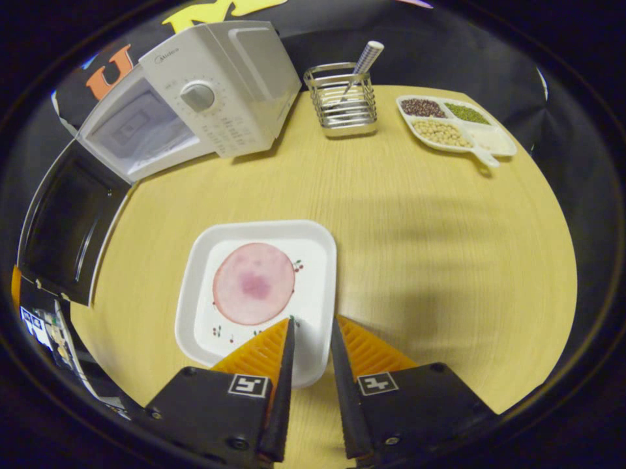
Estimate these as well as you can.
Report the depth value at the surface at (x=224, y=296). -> In camera coordinates, the surface at (x=224, y=296) has a depth of 16.4 cm.
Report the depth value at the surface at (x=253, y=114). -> In camera coordinates, the surface at (x=253, y=114) has a depth of 19.1 cm.
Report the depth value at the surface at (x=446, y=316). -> In camera coordinates, the surface at (x=446, y=316) has a depth of 12.0 cm.
